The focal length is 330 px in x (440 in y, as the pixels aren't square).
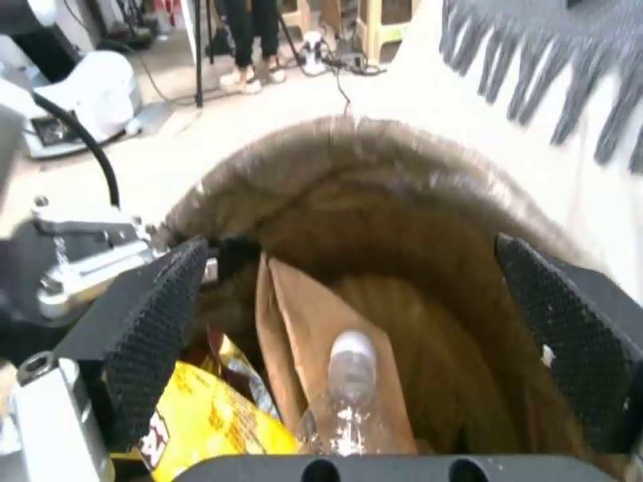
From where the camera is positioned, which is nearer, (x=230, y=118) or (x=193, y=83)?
(x=230, y=118)

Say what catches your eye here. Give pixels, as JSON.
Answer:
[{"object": "tan paper bag", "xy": [314, 320]}]

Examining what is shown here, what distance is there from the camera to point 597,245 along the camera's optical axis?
0.409m

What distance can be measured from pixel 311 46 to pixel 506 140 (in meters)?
1.600

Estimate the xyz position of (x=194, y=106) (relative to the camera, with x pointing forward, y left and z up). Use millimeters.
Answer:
(1754, 688, 539)

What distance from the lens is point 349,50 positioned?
203.1 centimetres

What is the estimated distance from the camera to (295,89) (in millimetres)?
1805

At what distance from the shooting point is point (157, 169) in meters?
1.356

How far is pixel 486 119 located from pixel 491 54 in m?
0.078

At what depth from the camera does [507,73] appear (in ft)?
1.660

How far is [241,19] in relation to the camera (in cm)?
167.3

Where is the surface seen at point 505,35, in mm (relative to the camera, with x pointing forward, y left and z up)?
(504, -288, 240)

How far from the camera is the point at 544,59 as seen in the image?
44.9 centimetres

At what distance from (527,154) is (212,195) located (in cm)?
48.7

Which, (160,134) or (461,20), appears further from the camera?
(160,134)

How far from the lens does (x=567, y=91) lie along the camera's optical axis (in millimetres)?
421

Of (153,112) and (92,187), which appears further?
(153,112)

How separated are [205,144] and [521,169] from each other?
1.297 meters
